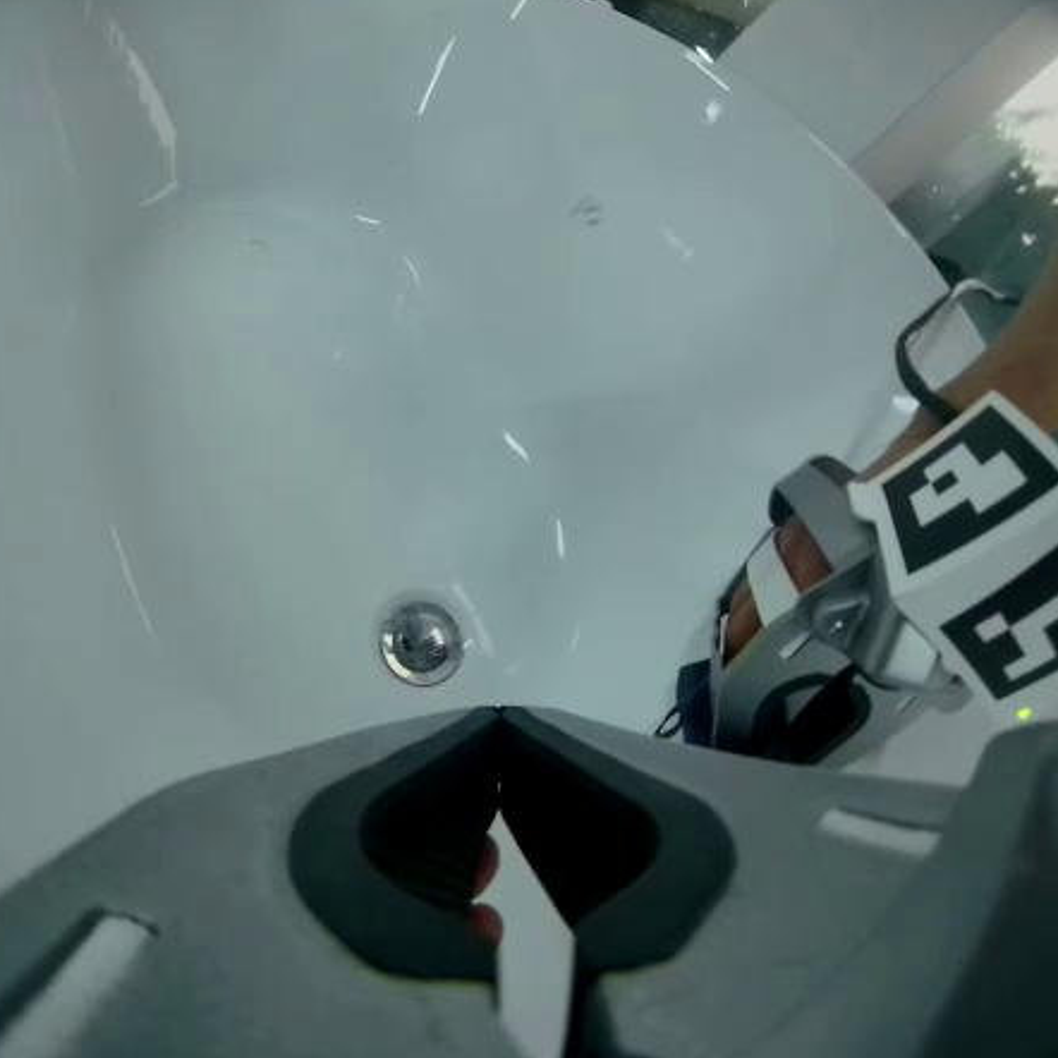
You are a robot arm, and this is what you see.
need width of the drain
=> 7.4 cm.
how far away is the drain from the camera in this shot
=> 29.1 cm.
